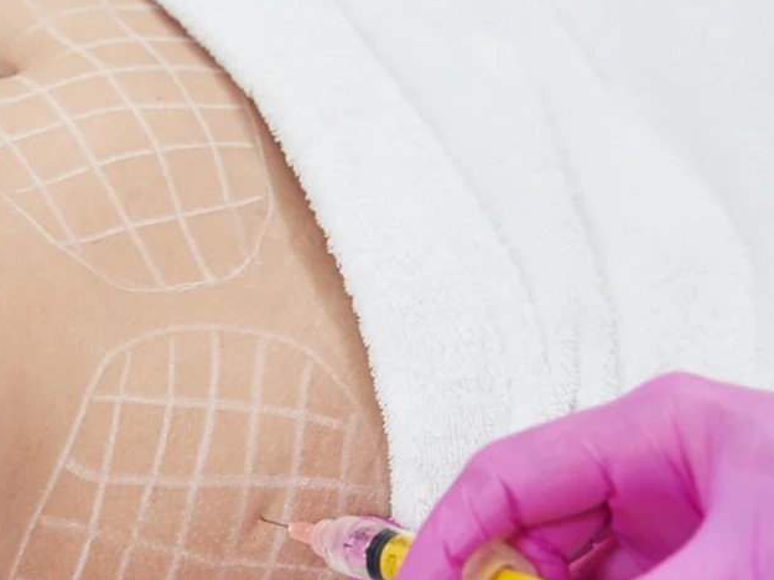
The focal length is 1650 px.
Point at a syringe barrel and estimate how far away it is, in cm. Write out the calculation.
Location: (362, 547)
Opposite edges: (311, 536), (406, 554)
Size in pixels = √((406 - 311)² + (554 - 536)²) = 97 px
Real size ≈ 3.2 cm
Distance from the camera = focal length × real size / size in pixels = 1650 × 3.2 / 97 = 54.4 cm
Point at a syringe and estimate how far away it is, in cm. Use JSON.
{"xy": [481, 574], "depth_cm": 49.4}
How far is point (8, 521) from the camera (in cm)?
54.6
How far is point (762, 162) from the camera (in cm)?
62.5
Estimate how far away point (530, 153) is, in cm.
62.8
